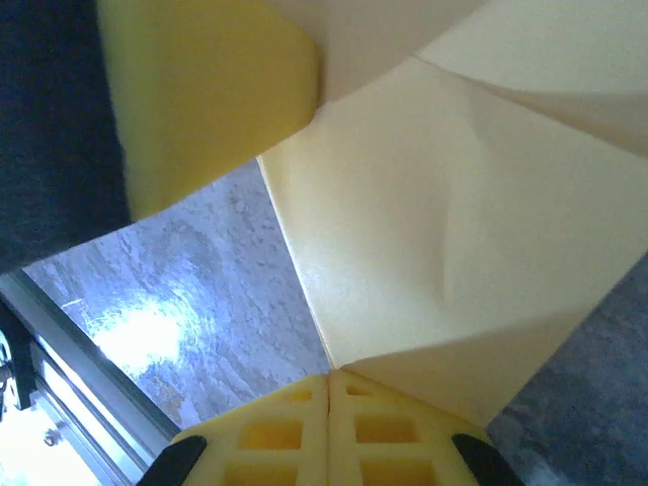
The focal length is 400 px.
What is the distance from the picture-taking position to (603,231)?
55mm

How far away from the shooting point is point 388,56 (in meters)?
0.07

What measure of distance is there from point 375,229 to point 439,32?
0.04 metres

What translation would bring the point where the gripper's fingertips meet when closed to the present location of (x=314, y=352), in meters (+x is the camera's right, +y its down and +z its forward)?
(-0.004, -0.009, 0.003)

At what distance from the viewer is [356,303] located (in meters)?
0.08

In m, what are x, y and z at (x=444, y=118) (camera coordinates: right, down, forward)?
(0.019, -0.020, 0.064)

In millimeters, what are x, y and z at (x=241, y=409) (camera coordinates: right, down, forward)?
(-16, 31, 74)

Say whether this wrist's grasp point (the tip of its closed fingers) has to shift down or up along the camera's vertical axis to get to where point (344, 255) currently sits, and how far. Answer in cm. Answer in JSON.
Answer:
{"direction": "up", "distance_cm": 3.3}

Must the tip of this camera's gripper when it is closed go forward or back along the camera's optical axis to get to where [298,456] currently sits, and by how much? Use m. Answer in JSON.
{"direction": "back", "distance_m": 0.034}

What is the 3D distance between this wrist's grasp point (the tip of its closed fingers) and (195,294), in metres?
0.05

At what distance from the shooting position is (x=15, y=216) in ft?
0.15

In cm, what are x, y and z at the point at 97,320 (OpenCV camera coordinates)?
(-9.7, 3.3, 16.7)

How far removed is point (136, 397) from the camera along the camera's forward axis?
0.18m

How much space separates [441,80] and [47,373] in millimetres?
273

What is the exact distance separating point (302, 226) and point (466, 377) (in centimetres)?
4.5

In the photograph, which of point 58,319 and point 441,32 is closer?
point 441,32

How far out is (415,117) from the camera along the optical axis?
0.218 ft

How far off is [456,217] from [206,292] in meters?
0.08

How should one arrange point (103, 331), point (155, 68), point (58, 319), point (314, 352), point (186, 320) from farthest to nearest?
point (58, 319) > point (103, 331) > point (186, 320) > point (314, 352) > point (155, 68)

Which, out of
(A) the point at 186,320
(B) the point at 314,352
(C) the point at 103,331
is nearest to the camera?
(B) the point at 314,352

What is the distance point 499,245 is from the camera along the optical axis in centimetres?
6.4

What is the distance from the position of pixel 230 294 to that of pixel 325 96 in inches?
2.36

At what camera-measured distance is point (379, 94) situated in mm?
69

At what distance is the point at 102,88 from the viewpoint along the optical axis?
45mm

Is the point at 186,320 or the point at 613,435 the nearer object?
the point at 613,435

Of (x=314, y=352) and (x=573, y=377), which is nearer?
(x=573, y=377)
